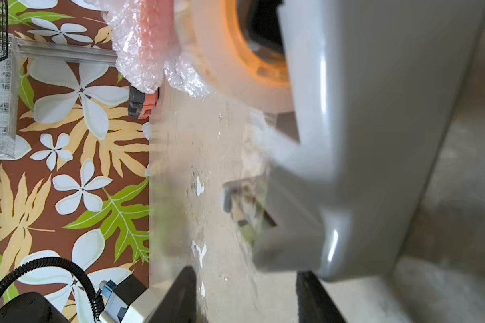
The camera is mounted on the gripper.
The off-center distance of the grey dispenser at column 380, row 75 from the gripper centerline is 3.0 centimetres to the right.
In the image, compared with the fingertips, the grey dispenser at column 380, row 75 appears higher.
